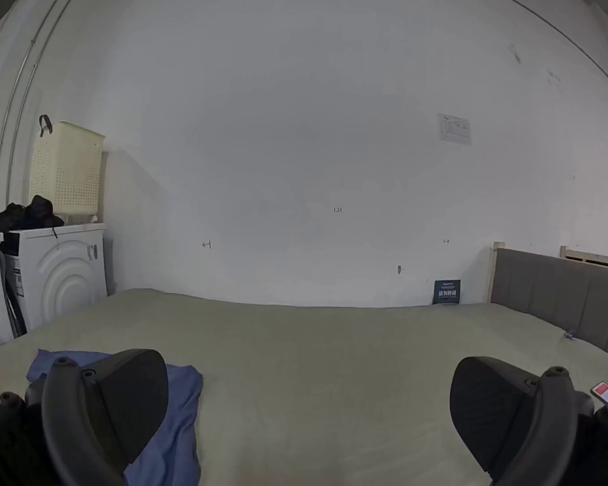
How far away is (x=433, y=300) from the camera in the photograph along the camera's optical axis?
42.72 inches

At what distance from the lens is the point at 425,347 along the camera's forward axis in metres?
0.65

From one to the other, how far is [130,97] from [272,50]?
2.459 ft

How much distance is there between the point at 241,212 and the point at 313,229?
33.0 centimetres

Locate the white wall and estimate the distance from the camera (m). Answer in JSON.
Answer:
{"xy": [299, 104], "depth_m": 1.025}

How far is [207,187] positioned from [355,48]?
3.221ft

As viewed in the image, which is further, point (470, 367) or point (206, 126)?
point (206, 126)

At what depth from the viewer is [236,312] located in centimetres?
89.3

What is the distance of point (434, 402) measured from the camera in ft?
1.36

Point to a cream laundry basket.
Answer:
[65, 174]

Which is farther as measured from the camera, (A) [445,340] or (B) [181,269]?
(B) [181,269]

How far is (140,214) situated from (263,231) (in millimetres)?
612

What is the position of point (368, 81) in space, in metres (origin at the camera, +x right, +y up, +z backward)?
(0.291, 0.745, -0.987)

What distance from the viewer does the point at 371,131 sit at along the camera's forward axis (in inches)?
39.78

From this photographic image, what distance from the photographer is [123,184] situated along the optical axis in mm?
1006

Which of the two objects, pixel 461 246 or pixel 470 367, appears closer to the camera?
pixel 470 367

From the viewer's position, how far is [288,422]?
1.256 feet

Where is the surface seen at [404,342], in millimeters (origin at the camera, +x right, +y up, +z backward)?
(303, -303, -691)

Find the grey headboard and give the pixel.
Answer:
(569, 289)

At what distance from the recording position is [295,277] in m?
1.10

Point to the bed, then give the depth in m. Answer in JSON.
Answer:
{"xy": [323, 359], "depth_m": 0.611}
